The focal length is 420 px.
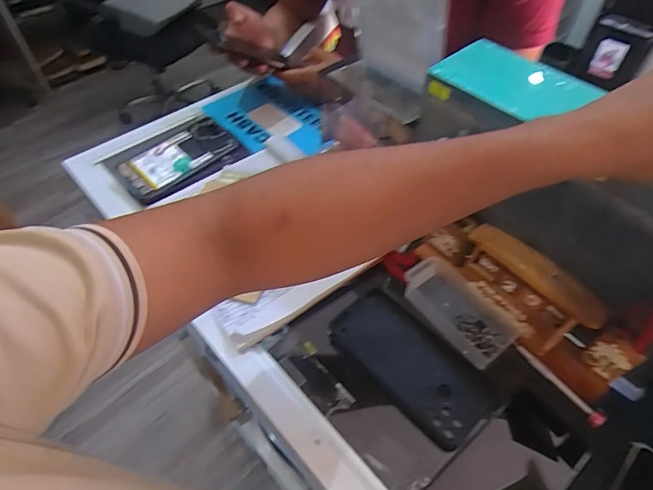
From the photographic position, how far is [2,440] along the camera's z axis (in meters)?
0.201

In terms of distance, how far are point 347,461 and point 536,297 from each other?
0.235 meters

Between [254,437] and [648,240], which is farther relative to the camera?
[254,437]

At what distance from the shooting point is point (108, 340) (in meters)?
0.219

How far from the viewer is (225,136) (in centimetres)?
60.7

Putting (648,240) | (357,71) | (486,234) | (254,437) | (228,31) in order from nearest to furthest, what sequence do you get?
(648,240), (486,234), (357,71), (228,31), (254,437)

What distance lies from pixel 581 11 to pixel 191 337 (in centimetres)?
237.9

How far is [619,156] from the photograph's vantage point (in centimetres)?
24.7

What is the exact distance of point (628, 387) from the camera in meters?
0.400

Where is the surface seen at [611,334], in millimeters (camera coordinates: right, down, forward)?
(254, 80, 365)

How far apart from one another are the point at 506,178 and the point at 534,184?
0.86 inches

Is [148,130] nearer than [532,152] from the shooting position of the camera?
No

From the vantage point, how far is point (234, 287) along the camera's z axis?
29.1 centimetres

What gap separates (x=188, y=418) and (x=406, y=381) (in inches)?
45.70

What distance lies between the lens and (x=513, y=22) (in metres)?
0.548

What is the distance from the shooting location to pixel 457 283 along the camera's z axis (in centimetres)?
46.7

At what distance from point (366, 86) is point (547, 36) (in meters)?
0.315

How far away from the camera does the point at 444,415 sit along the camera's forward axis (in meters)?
0.395

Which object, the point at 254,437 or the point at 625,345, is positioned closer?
the point at 625,345

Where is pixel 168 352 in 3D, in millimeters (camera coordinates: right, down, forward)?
(-525, 359, 1432)

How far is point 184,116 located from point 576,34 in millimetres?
2304

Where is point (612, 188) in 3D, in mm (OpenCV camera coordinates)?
(223, -44, 317)

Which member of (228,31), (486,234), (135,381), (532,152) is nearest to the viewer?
(532,152)
